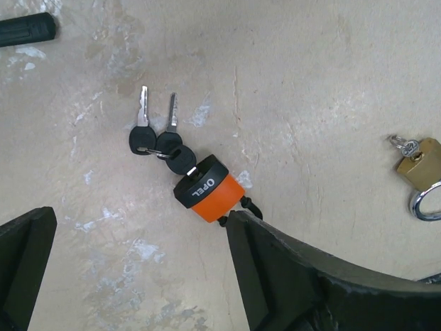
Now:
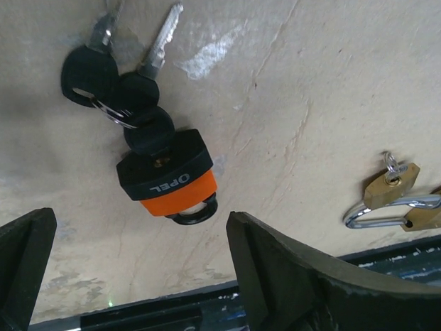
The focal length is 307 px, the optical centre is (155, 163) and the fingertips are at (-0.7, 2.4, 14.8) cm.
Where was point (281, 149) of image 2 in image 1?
[288, 156]
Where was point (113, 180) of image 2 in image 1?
[178, 205]
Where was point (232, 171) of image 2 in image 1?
[259, 182]
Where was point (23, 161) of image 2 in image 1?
[122, 200]
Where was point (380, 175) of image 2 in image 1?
[404, 157]
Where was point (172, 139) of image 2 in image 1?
[197, 162]
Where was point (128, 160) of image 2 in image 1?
[178, 184]
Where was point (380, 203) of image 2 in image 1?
[424, 179]
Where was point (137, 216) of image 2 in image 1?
[205, 234]
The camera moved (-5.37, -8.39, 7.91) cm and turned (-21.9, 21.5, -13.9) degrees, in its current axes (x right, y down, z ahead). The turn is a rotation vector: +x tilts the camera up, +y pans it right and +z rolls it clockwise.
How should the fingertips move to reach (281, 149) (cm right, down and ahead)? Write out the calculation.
Match in image 1: (288, 156)
Lens distortion: small
Without the rotation = (288, 156) rotated by (21.9, -21.5, 13.9) degrees = (182, 56)
Shift in x = 182 - 281 = -99 px
Pixels from centre = 182 - 155 = 27 px
Depth = (focal length * move right - pixels from centre * move ahead) / shift = (307 * (-5.37) - 27 * 7.91) / (-99) = (-1648.59 - 213.57) / (-99) = -1862.16 / (-99) = 18.8 cm
Right of the camera = (x - centre x) * depth / focal length = (281 - 155) * 18.8 / 307 = 7.7 cm
Down from the camera = (y - centre y) * depth / focal length = (149 - 163) * 18.8 / 307 = -0.9 cm
From the fingertips = (right, down, depth) - fingertips = (7.7, -0.9, 18.8) - (-0.7, 2.4, 14.8) = (8.4, -3.3, 4.0) cm
If I closed now, would that point be between the fingertips? no
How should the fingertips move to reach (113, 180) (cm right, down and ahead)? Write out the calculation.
Match in image 1: (178, 205)
Lens distortion: small
Without the rotation = (178, 205) rotated by (21.9, -21.5, 13.9) degrees = (62, 74)
Shift in y = 74 - 180 = -106 px
Pixels from centre = 74 - 163 = -89 px
Depth = (focal length * move down - pixels from centre * move ahead) / shift = (307 * (-8.39) - (-89) * 7.91) / (-106) = (-2575.73 - (-703.99)) / (-106) = -1871.74 / (-106) = 17.7 cm
Right of the camera = (x - centre x) * depth / focal length = (113 - 155) * 17.7 / 307 = -2.4 cm
Down from the camera = (y - centre y) * depth / focal length = (180 - 163) * 17.7 / 307 = 1.0 cm
From the fingertips = (right, down, depth) - fingertips = (-2.4, 1.0, 17.7) - (-0.7, 2.4, 14.8) = (-1.7, -1.4, 2.9) cm
If I closed now, would that point be between the fingertips? no
